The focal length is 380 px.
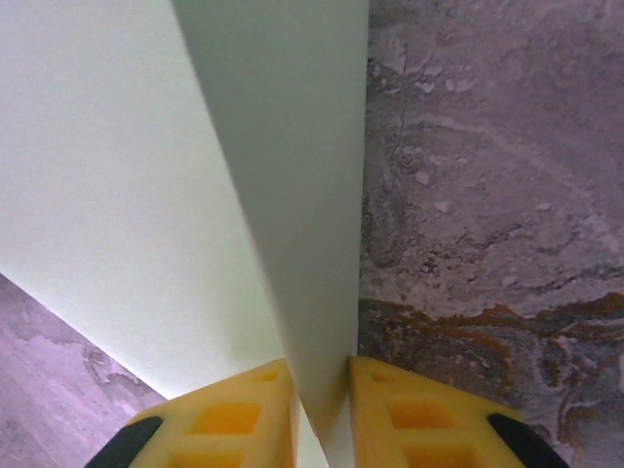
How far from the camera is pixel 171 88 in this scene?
9.7 centimetres

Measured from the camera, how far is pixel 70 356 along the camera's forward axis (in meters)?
0.200

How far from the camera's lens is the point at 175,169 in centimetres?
10.7

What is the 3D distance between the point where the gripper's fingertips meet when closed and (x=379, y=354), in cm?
1.5

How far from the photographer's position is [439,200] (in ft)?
0.250

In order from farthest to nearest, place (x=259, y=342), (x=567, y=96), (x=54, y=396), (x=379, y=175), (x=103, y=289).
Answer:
1. (x=54, y=396)
2. (x=103, y=289)
3. (x=259, y=342)
4. (x=379, y=175)
5. (x=567, y=96)

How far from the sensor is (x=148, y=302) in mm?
135

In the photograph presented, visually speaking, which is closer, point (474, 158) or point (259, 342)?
point (474, 158)

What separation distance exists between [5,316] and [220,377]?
0.194 meters

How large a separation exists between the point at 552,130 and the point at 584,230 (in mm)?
18

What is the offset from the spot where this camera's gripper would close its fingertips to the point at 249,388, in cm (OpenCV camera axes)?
(-1.4, -0.6, -2.0)

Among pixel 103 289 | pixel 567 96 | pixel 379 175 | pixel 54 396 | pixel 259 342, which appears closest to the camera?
pixel 567 96

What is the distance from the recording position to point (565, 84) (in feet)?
0.198

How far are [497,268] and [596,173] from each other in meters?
0.023

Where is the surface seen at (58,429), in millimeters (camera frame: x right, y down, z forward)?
(-169, 127, 247)

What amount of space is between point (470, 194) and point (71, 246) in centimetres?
14.9

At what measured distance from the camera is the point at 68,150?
0.129m

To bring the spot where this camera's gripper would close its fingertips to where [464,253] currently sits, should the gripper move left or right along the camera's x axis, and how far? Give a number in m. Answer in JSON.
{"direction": "right", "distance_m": 0.028}

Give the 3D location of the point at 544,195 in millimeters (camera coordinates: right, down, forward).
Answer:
(40, -7, 66)

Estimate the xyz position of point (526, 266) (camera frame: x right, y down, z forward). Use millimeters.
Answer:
(39, 6, 71)

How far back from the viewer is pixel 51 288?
17.4 cm

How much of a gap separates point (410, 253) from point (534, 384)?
0.118 ft

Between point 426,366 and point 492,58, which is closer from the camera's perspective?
point 492,58

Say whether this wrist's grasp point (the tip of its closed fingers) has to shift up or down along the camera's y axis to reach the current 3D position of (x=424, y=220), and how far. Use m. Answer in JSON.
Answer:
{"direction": "up", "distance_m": 0.038}

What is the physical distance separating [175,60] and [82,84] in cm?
4.1

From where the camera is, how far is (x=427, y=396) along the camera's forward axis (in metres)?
0.070

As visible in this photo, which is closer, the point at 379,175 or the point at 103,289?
the point at 379,175
